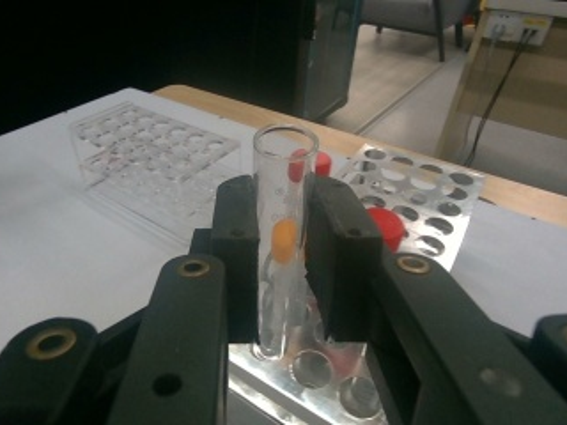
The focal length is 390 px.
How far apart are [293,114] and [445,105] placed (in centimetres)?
129.7

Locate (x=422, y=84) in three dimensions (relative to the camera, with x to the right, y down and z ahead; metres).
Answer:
(0.974, -0.905, 2.787)

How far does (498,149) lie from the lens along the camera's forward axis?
2028 mm

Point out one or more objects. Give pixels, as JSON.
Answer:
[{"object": "uncapped glass tube", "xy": [284, 239]}]

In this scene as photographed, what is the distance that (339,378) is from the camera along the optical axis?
177 millimetres

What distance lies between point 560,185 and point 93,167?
2.00 m

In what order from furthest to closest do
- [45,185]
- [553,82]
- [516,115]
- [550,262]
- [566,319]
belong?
[516,115] → [553,82] → [45,185] → [550,262] → [566,319]

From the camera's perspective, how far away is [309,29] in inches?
59.25

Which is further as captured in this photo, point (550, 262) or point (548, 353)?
point (550, 262)

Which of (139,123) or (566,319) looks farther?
(139,123)

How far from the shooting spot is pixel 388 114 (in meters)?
2.33

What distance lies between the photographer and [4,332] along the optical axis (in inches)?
10.28

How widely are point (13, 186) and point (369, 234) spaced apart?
0.45 m

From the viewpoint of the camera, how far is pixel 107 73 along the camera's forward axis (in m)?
0.96

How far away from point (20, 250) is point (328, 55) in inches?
67.75

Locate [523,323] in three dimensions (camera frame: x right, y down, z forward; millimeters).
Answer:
(180, 83, 303)

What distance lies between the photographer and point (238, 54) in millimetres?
1418

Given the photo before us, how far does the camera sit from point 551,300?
0.32 metres
